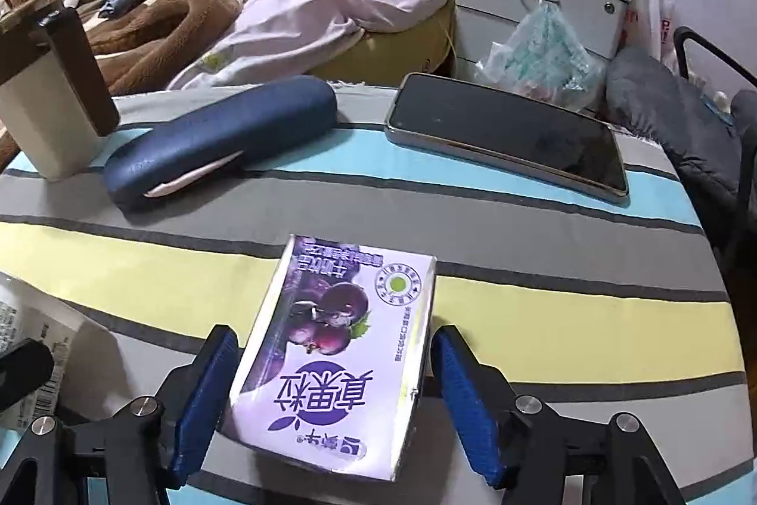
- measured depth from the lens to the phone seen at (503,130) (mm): 208
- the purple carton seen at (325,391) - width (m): 0.051
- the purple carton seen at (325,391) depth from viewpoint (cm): 9.4
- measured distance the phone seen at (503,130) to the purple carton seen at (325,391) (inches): 7.7
